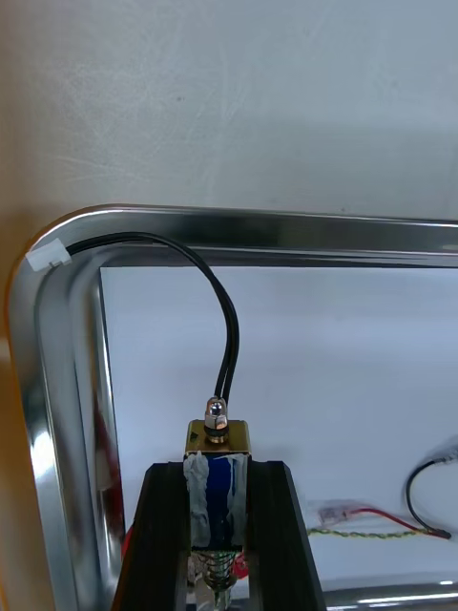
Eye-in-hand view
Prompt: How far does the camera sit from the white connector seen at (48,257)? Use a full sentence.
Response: The estimated depth of the white connector seen at (48,257) from the camera is 0.116 m.

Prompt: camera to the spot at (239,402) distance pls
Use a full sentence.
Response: The camera's distance to the spot at (239,402) comes out to 0.176 m.

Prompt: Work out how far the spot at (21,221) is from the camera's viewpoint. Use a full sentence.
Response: The spot at (21,221) appears at a camera distance of 0.141 m.

